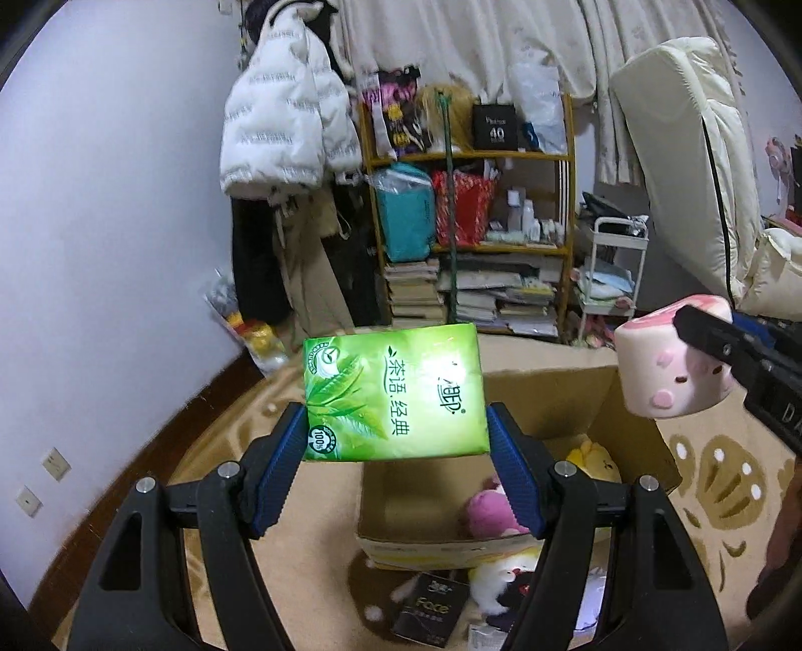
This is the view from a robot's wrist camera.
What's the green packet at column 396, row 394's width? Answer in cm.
6.8 cm.
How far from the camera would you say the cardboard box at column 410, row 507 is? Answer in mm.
269 mm.
